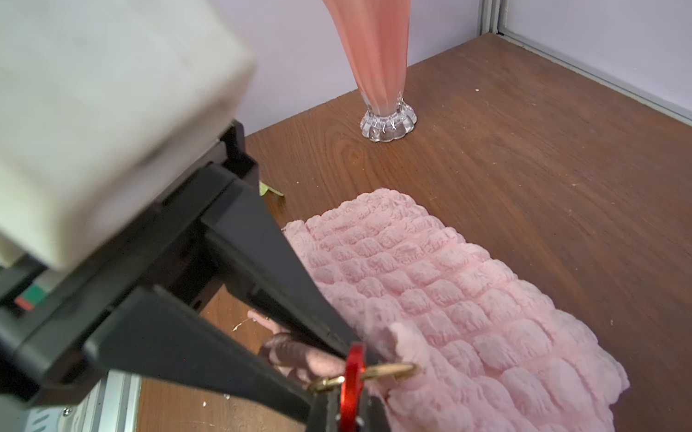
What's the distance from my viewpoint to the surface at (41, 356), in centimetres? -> The camera sees the surface at (41, 356) at a depth of 7.7 centimetres.
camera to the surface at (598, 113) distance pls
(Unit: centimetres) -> From the lens, the surface at (598, 113) is about 47.3 centimetres away.
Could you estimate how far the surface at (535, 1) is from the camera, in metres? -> The surface at (535, 1) has a depth from the camera of 0.595 metres.
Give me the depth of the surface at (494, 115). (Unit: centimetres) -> Seen from the camera, the surface at (494, 115) lies at a depth of 52.2 centimetres.
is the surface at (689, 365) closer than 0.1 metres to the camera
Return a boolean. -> false
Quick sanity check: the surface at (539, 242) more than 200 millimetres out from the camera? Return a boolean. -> true
